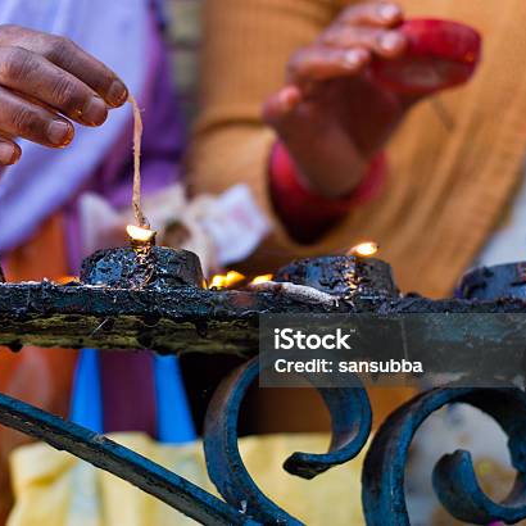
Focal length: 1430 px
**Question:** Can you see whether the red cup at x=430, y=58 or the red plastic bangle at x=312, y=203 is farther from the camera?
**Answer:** red plastic bangle

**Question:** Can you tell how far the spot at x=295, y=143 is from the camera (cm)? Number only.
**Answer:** 86.9

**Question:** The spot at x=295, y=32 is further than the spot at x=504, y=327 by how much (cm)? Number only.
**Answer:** 52.1

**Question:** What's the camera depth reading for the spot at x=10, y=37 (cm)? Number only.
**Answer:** 56.7

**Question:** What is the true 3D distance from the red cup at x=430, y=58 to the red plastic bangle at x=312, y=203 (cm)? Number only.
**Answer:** 22.0

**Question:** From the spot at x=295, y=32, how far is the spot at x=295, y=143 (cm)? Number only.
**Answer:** 23.1

